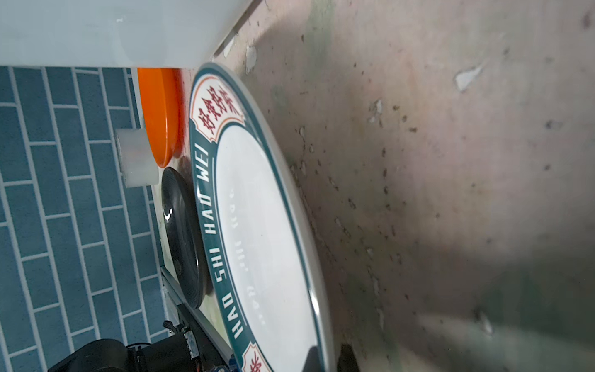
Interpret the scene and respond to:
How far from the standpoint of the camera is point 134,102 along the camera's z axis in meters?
0.648

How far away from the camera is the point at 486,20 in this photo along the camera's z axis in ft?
0.213

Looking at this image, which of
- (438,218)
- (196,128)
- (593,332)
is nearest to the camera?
(593,332)

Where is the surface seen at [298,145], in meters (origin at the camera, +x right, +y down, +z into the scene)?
(0.001, -0.018, 0.140)

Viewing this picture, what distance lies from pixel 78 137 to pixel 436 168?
0.698 m

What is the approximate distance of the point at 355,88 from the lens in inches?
4.07

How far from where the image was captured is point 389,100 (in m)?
0.091

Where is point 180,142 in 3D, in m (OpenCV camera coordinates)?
(-0.130, -0.045, 0.336)

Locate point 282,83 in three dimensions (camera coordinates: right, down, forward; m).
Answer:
(-0.006, -0.048, 0.145)

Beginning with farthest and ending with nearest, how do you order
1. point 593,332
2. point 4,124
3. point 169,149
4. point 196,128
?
point 4,124, point 169,149, point 196,128, point 593,332

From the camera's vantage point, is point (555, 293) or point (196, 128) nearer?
point (555, 293)

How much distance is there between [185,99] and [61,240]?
47.3cm

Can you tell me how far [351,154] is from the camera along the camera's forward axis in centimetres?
10.9

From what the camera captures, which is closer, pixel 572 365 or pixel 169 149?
pixel 572 365

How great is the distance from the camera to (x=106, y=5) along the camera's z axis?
126mm

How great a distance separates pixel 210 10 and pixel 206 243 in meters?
0.140

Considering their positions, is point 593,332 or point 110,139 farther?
point 110,139

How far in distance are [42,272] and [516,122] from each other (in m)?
0.741

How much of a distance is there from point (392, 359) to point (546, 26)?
10.8 centimetres

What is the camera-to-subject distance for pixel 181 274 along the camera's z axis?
363 mm

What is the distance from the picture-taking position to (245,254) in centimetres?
18.3

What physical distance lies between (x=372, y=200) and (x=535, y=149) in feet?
0.170

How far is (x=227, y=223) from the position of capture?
19.2cm
